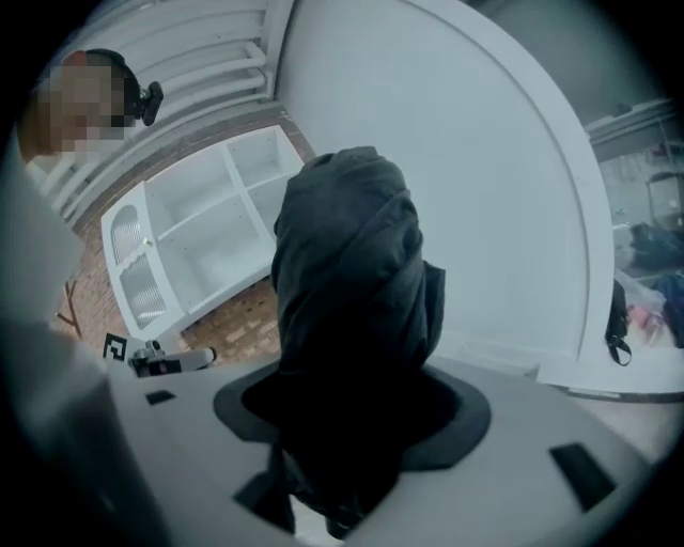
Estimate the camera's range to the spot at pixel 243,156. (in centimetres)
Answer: Somewhere near 62.2 centimetres.
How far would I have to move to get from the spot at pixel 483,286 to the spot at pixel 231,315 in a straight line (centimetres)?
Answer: Close to 117.5 centimetres.
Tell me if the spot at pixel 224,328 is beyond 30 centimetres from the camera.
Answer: yes
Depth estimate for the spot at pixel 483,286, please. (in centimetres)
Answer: The camera is 55.3 centimetres from the spot at pixel 483,286.
